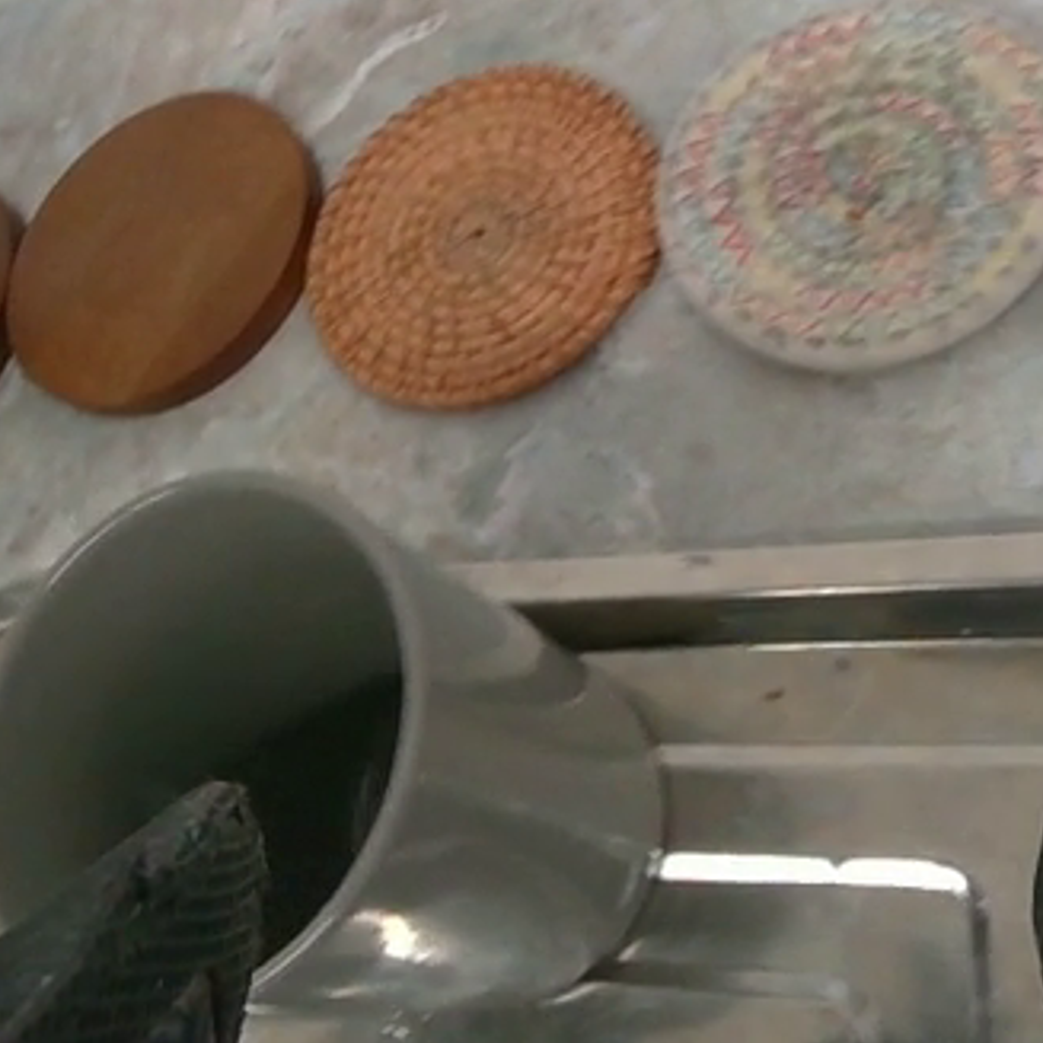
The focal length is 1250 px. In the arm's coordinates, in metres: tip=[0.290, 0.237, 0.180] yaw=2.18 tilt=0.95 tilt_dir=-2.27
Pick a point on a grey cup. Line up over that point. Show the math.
Grey cup: pixel (275, 716)
Spot straight below the gripper: (949, 939)
Error right in the picture: about -0.117 m
Error up in the picture: about 0.039 m
Picture right, in the arm's axes = (cos(yaw), sin(yaw)) = (cos(2.18), sin(2.18)) = (-0.572, 0.820)
Picture up, in the arm's axes = (-sin(yaw), cos(yaw)) = (-0.820, -0.572)
Move = error right * picture right + error up * picture up = -0.117 * (-0.572, 0.820) + 0.039 * (-0.820, -0.572) = (0.035, -0.118) m
Target = tip + move = (0.290, 0.237) + (0.035, -0.118) = (0.325, 0.119) m
Length of the move = sqrt(0.035^2 + (-0.118)^2) = 0.123 m
Already lined up (within 0.02 m)? 0.123 >= 0.02, so no
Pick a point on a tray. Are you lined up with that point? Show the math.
Tray: pixel (1025, 613)
Spot straight below the gripper: (949, 939)
Error right in the picture: about 0.022 m
Error up in the picture: about 0.060 m
Picture right, in the arm's axes = (cos(yaw), sin(yaw)) = (cos(2.18), sin(2.18)) = (-0.572, 0.820)
Picture up, in the arm's axes = (-sin(yaw), cos(yaw)) = (-0.820, -0.572)
Move = error right * picture right + error up * picture up = 0.022 * (-0.572, 0.820) + 0.060 * (-0.820, -0.572) = (-0.062, -0.016) m
Target = tip + move = (0.290, 0.237) + (-0.062, -0.016) = (0.228, 0.221) m
Length of the move = sqrt((-0.062)^2 + (-0.016)^2) = 0.064 m
Lined up (within 0.02 m)? 0.064 >= 0.02, so no
